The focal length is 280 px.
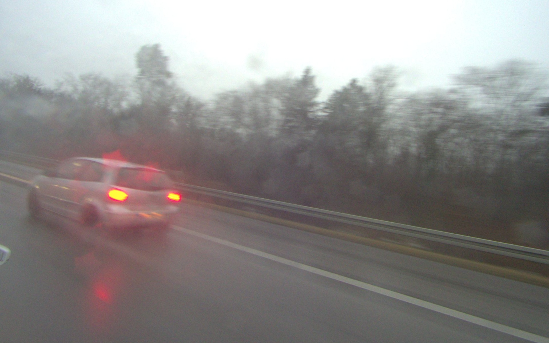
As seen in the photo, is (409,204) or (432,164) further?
(432,164)

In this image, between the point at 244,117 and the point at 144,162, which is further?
the point at 244,117

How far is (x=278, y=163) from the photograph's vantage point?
17.2m

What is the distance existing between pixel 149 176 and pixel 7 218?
3860 mm

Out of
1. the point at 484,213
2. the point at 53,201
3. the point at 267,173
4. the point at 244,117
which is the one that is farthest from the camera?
the point at 244,117

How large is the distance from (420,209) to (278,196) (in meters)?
6.96

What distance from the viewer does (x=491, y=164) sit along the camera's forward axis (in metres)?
36.5

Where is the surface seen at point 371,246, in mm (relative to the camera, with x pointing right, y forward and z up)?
(2838, 8383, -1925)

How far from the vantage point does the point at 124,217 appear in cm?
459

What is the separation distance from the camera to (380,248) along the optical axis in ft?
27.2

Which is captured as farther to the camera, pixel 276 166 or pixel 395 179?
pixel 395 179

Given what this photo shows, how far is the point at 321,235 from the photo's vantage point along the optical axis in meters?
9.12

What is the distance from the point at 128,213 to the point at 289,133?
3350 cm

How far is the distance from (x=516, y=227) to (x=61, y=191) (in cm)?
1394

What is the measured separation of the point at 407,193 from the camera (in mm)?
12408

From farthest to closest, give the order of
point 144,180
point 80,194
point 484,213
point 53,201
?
point 484,213 > point 53,201 > point 80,194 > point 144,180

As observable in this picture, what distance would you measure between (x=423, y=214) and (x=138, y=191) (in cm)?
1123

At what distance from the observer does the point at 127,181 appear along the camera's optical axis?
4312mm

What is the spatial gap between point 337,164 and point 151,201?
74.1 feet

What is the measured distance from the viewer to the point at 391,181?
28474mm

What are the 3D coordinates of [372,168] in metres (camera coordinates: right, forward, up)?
(12.63, 36.95, 1.30)

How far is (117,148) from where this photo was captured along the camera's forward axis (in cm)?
3835

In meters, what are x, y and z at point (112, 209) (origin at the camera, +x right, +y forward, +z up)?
(-2.68, 4.62, -0.48)
